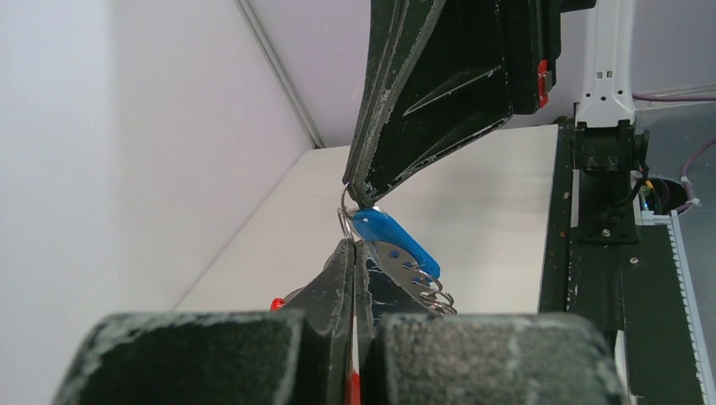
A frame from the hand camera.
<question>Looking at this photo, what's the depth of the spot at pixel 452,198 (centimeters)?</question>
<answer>71.6 centimeters</answer>
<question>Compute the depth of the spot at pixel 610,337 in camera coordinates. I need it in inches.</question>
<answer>16.6 inches</answer>
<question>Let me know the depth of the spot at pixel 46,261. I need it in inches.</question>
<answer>23.8 inches</answer>
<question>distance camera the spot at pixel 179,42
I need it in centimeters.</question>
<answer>80.0 centimeters</answer>
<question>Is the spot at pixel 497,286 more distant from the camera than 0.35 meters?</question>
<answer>yep</answer>
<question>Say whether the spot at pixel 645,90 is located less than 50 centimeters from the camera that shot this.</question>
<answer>nope</answer>
